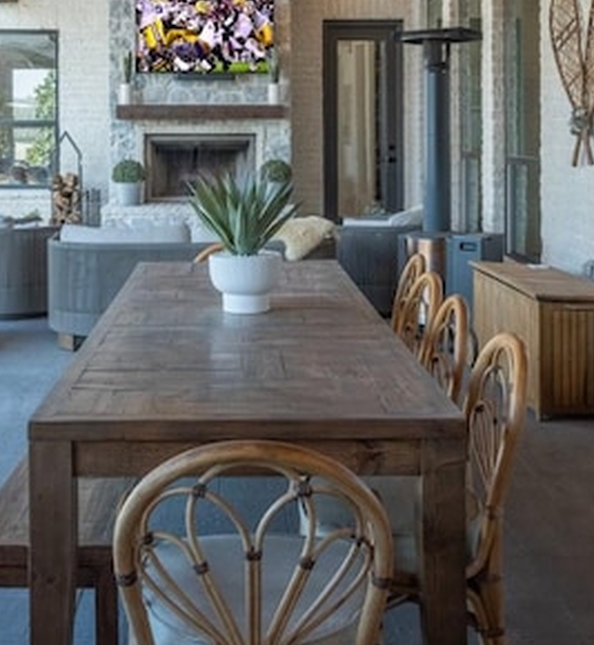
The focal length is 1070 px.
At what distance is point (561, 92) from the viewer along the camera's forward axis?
237 inches

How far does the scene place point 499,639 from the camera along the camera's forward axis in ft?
7.79

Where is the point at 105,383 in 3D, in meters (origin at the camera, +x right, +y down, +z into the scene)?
(-0.40, 0.13, 2.24)

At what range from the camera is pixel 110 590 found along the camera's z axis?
88.3 inches

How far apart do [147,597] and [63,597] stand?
0.23 m

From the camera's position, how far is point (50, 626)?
80.4 inches

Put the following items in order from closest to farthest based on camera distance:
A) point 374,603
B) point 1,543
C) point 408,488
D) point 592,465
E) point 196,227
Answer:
1. point 374,603
2. point 1,543
3. point 408,488
4. point 592,465
5. point 196,227

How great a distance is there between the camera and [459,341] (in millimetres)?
2824

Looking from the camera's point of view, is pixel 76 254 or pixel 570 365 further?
pixel 76 254

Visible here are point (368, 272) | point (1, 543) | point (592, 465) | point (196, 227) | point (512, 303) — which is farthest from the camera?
point (196, 227)

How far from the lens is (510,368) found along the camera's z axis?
2.29m

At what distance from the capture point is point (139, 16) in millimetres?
9704

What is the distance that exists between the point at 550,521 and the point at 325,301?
1.11 m

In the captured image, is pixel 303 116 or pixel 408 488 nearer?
pixel 408 488

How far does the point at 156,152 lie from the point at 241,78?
109 centimetres

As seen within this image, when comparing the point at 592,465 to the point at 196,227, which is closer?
the point at 592,465

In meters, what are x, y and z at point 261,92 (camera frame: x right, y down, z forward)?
(-0.34, -2.16, 9.89)

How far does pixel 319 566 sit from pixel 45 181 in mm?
9434

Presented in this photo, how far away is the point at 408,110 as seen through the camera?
423 inches

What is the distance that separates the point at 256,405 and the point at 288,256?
4.23 m

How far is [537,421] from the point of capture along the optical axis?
16.4 feet

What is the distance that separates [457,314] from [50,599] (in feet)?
4.56

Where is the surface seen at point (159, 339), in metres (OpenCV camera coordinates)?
(-0.35, 0.04, 2.72)
